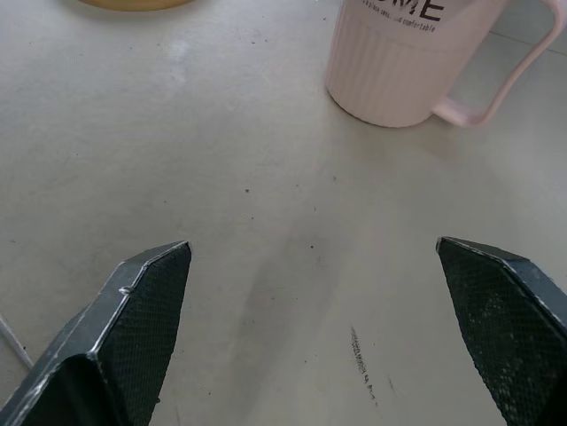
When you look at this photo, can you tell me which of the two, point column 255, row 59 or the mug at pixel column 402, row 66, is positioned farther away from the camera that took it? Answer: Point column 255, row 59.
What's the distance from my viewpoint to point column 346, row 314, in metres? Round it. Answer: 0.14 m.
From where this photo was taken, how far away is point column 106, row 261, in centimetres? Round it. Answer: 14 cm.
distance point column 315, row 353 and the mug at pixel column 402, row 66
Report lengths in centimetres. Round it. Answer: 13 cm.
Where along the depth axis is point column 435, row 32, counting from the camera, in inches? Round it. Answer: 6 in.
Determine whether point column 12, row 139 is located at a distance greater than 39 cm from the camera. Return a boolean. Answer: False
